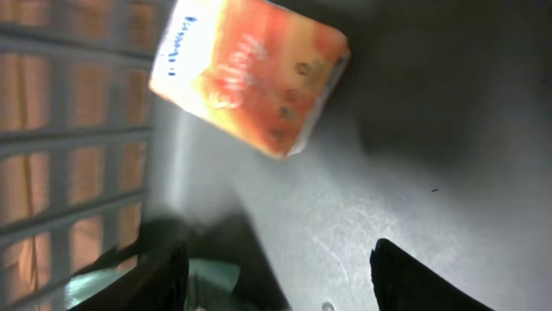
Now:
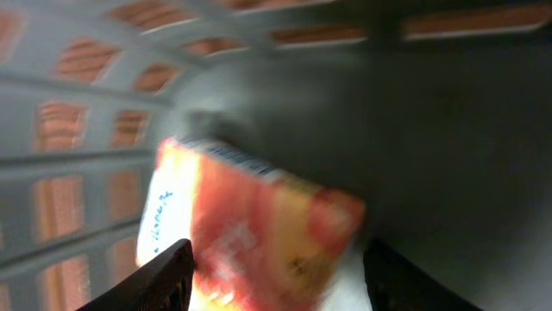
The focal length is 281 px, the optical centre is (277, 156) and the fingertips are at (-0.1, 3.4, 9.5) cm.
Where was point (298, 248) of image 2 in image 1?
[305, 56]
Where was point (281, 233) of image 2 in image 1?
[292, 46]
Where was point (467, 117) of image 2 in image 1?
out of view
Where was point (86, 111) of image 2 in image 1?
out of view
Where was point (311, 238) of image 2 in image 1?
[316, 49]
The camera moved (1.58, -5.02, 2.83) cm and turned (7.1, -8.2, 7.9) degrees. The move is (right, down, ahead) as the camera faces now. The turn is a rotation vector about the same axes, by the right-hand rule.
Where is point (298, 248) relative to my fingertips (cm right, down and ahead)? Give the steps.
Same point in image 1: (305, 56)
Lens distortion: small
Without the rotation = (305, 56) rotated by (-7.1, 8.2, -7.9) degrees = (333, 86)
Shift in y = 86 - 248 = -162 px
Pixels from centre = 86 - 156 = -70 px
Depth = (focal length * move down - pixels from centre * move ahead) / shift = (281 * (-5.02) - (-70) * 2.83) / (-162) = (-1410.62 - (-198.1)) / (-162) = -1212.52 / (-162) = 7.5 cm
Right of the camera = (x - centre x) * depth / focal length = (298 - 277) * 7.5 / 281 = 0.6 cm
Down from the camera = (y - centre y) * depth / focal length = (248 - 156) * 7.5 / 281 = 2.5 cm
From the fingertips = (right, down, depth) - fingertips = (0.6, 2.5, 7.5) - (-0.1, 3.4, 9.5) = (0.7, -0.9, -2.0) cm
If I closed now, would that point be between the fingertips? maybe
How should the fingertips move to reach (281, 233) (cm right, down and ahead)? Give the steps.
Same point in image 1: (292, 46)
Lens distortion: small
Without the rotation = (292, 46) rotated by (-7.1, 8.2, -7.9) degrees = (319, 80)
Shift in y = 80 - 233 = -153 px
Pixels from centre = 80 - 156 = -76 px
Depth = (focal length * move down - pixels from centre * move ahead) / shift = (281 * (-5.02) - (-76) * 2.83) / (-153) = (-1410.62 - (-215.08)) / (-153) = -1195.54 / (-153) = 7.8 cm
Right of the camera = (x - centre x) * depth / focal length = (281 - 277) * 7.8 / 281 = 0.1 cm
Down from the camera = (y - centre y) * depth / focal length = (233 - 156) * 7.8 / 281 = 2.1 cm
From the fingertips = (right, down, depth) - fingertips = (0.1, 2.1, 7.8) - (-0.1, 3.4, 9.5) = (0.2, -1.3, -1.7) cm
If I closed now, would that point be between the fingertips? no
